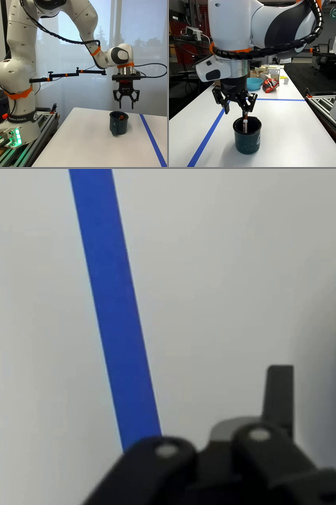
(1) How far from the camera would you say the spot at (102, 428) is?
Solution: 33.6 cm
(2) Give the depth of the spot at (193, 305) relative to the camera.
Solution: 31.2 cm
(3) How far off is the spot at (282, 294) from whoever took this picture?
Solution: 29.6 cm
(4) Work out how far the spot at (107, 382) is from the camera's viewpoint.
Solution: 33.2 cm
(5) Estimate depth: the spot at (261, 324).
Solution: 30.1 cm
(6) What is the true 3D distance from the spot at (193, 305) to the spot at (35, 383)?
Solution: 10.1 cm
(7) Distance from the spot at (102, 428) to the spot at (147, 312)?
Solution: 6.9 cm
